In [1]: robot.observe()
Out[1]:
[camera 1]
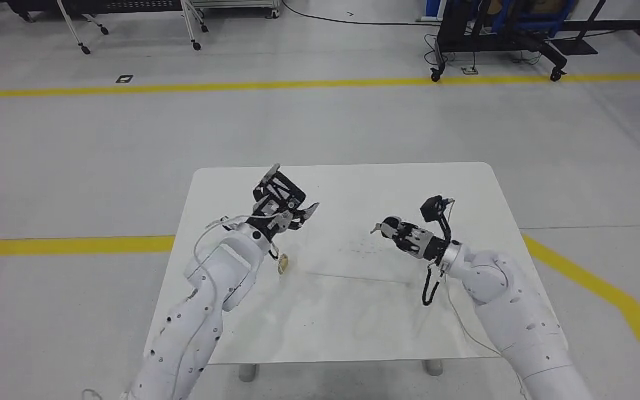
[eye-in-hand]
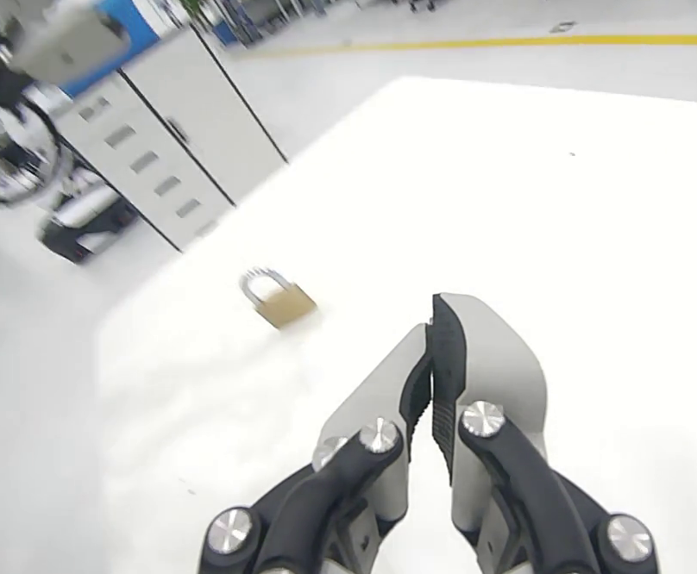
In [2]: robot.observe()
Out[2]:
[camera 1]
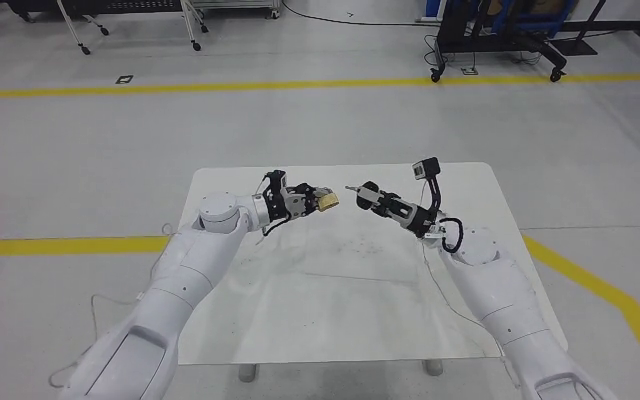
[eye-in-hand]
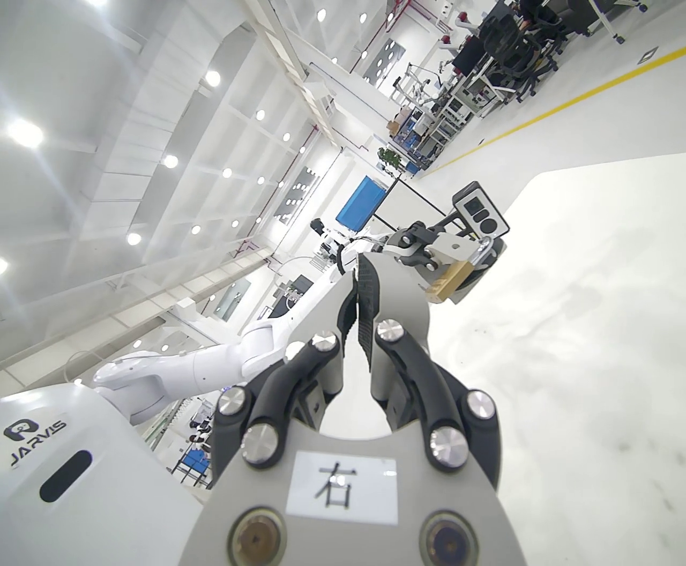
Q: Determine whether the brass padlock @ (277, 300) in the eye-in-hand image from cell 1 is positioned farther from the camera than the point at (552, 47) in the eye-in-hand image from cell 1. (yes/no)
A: no
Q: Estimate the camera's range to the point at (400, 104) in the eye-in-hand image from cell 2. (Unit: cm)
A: 525.4 cm
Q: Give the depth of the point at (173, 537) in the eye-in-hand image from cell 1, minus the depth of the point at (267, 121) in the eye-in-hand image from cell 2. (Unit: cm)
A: -448.8 cm
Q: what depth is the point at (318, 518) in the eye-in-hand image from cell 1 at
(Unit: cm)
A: 6.6 cm
